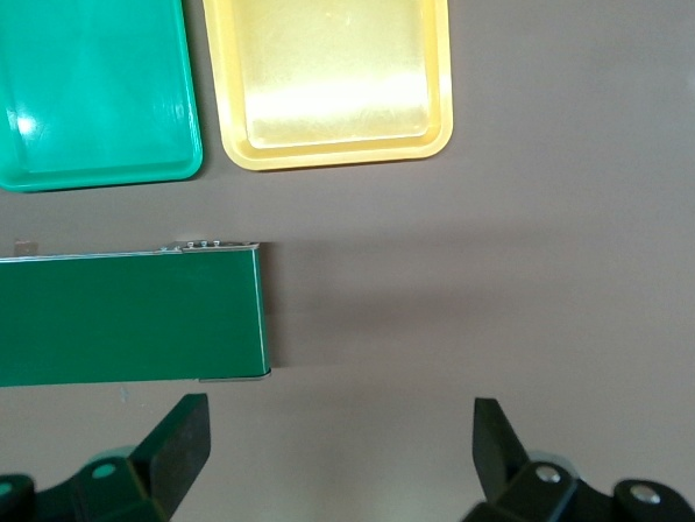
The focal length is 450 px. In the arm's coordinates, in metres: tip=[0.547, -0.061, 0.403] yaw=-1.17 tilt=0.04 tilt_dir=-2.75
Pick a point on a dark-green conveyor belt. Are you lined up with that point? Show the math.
Dark-green conveyor belt: pixel (129, 318)
Where the gripper would land: (363, 242)
Offset right in the image ≈ -0.266 m
Offset up in the image ≈ -0.073 m
Image right, in the arm's axes = (cos(yaw), sin(yaw)) = (cos(-1.17), sin(-1.17)) = (0.390, -0.921)
Image up, in the arm's axes = (-sin(yaw), cos(yaw)) = (0.921, 0.390)
Move = offset right * image right + offset up * image up = -0.266 * (0.390, -0.921) + (-0.073) * (0.921, 0.390) = (-0.171, 0.217) m
Goal = tip + move = (0.547, -0.061) + (-0.171, 0.217) = (0.376, 0.156) m
Length of the move = sqrt((-0.171)^2 + 0.217^2) = 0.276 m
Lined up (within 0.02 m)? 0.276 >= 0.02, so no
